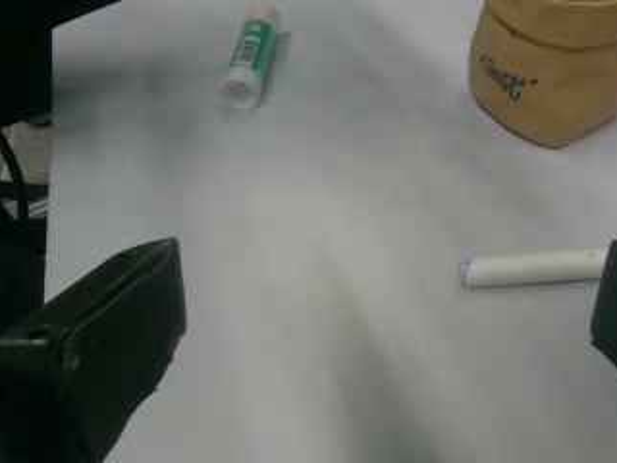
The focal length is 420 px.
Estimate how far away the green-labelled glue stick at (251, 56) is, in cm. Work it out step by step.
Physical size ≈ 2.7 cm
Opposite edges: (234, 51), (273, 63)
Size in pixels = sqrt((273 - 234)^2 + (63 - 51)^2) = 41 px
Distance = focal length * physical size / size in pixels = 420 * 2.7 / 41 = 27.7 cm
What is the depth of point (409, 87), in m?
0.268
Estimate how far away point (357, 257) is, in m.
0.200
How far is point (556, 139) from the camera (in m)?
0.211
